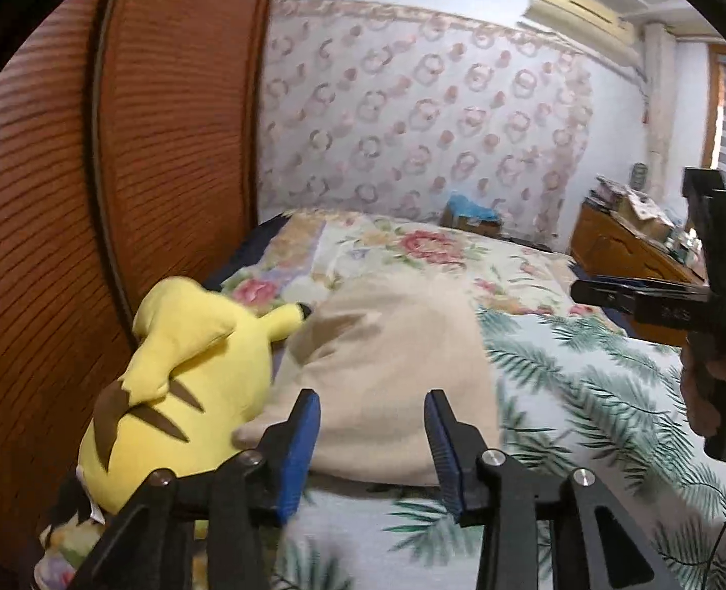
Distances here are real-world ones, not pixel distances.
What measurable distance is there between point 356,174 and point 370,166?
10.1 centimetres

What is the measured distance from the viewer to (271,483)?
0.067 metres

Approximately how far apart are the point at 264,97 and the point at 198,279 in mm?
1489

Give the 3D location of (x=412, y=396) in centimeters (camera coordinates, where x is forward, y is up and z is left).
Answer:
(18.7, -6.3, -3.1)

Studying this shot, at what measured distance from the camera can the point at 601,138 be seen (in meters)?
1.533

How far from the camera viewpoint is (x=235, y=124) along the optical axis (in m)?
0.866

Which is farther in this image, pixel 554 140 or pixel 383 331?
pixel 554 140

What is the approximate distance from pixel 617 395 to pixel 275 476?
1.140 ft

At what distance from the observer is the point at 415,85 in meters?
1.589

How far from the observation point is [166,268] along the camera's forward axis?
658 millimetres

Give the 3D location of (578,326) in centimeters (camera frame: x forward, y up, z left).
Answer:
(34.4, -3.7, -28.6)

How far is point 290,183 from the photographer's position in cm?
196.3

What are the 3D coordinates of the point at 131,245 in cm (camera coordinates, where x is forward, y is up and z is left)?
(51.4, 11.2, 48.1)

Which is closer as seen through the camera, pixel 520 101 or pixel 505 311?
pixel 505 311

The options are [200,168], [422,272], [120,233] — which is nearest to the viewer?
[120,233]

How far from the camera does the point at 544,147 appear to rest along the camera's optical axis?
5.409 ft

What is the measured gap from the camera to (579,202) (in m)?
1.820

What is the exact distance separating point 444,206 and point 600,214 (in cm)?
110.7

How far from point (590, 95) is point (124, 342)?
8.824ft

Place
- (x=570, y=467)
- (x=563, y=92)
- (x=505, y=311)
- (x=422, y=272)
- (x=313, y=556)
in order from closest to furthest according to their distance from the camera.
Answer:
(x=313, y=556) < (x=570, y=467) < (x=505, y=311) < (x=422, y=272) < (x=563, y=92)

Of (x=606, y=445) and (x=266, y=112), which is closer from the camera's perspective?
(x=606, y=445)

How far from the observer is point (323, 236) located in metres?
1.116

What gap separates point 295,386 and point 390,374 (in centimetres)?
6.6
